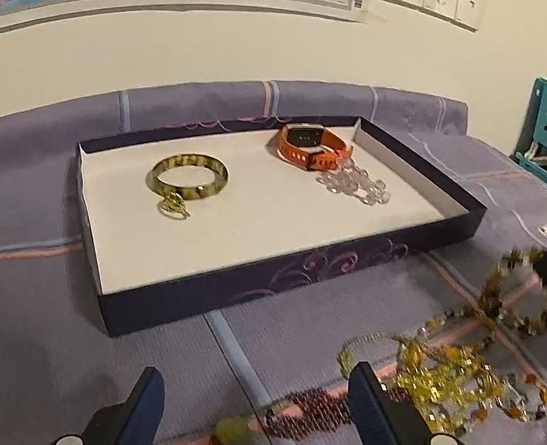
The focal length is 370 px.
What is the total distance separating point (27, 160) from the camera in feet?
1.034

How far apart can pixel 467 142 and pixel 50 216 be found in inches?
21.52

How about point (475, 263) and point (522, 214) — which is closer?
point (475, 263)

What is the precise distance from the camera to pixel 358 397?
10.0cm

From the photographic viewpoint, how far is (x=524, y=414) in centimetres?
15.7

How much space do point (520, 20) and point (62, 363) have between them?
921 millimetres

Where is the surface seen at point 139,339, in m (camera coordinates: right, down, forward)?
(-0.068, 0.058, 0.172)

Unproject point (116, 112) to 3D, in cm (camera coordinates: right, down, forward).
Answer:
(-16.0, -11.9, 35.1)

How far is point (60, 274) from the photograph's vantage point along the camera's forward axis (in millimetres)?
199

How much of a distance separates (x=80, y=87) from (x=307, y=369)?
349 mm

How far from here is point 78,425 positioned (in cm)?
12.7

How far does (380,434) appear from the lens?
0.080 metres

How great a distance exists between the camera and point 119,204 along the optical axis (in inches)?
10.25

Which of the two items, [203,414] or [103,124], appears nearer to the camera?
[203,414]

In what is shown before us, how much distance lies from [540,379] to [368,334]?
0.410 feet

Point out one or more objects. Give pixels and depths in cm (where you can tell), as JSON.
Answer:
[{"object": "pale green stone", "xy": [231, 439], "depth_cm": 13.0}, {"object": "shallow purple box", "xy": [288, 278], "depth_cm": 20.7}, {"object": "gold bangle", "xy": [188, 175]}, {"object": "clear bead bracelet", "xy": [353, 181]}, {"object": "dark red bead bracelet", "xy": [307, 413]}, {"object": "small gold ring", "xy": [174, 207]}]

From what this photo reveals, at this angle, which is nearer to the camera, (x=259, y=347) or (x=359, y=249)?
(x=259, y=347)

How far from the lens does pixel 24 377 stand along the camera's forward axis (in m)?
0.139
